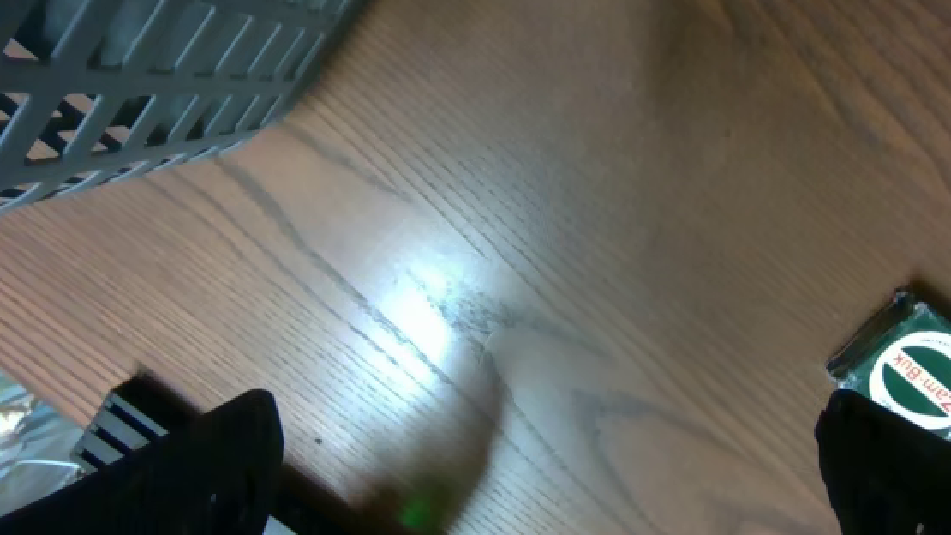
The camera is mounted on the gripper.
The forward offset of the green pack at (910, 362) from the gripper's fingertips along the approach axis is 6 inches.
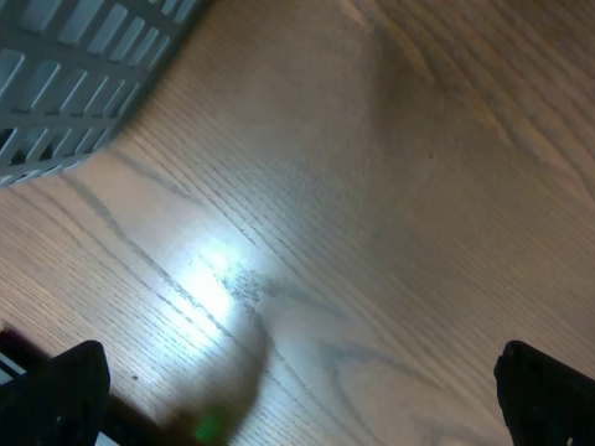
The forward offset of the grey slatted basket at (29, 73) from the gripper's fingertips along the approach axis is 4 inches.
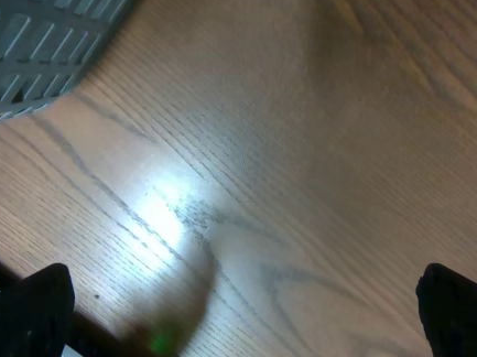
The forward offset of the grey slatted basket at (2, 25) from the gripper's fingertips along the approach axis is 4 inches.
